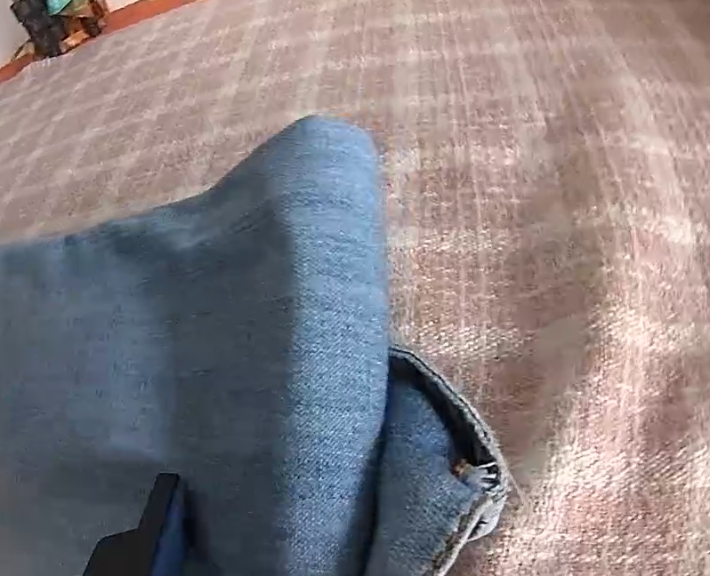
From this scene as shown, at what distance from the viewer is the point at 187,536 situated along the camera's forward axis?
10.2 cm

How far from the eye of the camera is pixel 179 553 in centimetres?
9.4

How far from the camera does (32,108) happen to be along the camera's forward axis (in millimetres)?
365

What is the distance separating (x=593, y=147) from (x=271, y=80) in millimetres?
163

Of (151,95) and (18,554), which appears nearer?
(18,554)

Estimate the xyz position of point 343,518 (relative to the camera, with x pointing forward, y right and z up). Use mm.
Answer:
(93, -1, -41)

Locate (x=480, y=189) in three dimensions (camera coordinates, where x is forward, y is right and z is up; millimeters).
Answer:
(186, 44, 34)

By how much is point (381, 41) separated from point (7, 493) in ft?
0.855

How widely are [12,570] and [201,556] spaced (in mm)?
68

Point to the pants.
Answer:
(120, 345)

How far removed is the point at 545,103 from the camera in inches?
8.08

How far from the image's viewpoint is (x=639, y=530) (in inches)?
4.23

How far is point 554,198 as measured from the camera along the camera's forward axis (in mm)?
175

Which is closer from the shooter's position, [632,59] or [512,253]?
[512,253]

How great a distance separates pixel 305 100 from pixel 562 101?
117 mm

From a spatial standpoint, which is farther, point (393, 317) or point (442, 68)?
point (442, 68)

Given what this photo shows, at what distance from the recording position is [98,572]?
7.5 cm

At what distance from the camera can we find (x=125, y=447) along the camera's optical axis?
0.404ft

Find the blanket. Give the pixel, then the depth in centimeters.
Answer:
(654,238), 15.6 centimeters
